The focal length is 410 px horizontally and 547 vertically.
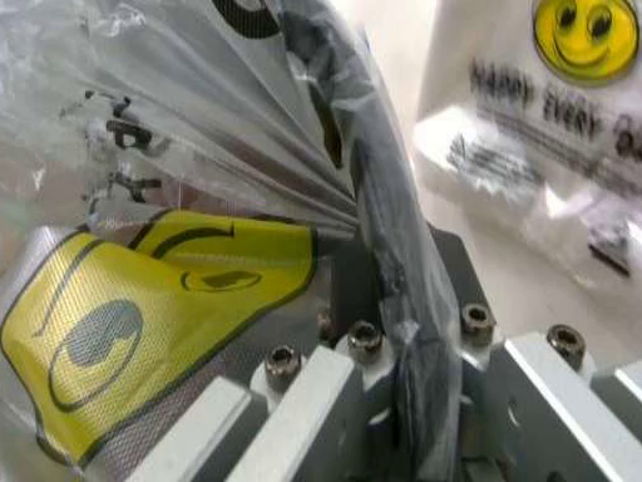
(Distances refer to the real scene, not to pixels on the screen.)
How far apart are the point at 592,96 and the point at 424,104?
0.184 m

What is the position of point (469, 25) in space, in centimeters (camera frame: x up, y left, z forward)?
(17.5, -16.1, 42.7)

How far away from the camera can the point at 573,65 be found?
1.173 ft

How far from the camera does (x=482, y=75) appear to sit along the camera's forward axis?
444 mm

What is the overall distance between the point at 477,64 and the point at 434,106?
0.195 feet

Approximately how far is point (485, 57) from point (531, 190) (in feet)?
0.397

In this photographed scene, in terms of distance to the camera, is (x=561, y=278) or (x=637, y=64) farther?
(x=561, y=278)

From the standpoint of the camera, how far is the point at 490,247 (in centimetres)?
48.6

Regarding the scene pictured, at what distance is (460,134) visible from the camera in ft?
1.528

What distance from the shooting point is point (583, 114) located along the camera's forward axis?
0.354 m

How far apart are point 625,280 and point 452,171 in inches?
7.69

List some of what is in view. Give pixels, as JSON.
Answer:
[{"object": "garbage bag", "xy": [133, 146]}]

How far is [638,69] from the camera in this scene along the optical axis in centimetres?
30.7

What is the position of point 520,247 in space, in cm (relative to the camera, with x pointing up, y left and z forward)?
(-0.6, -22.6, 44.8)

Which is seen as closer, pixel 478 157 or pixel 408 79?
pixel 478 157

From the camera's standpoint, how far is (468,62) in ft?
1.471

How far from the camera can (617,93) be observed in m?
0.323

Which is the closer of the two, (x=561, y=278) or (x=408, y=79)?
(x=561, y=278)
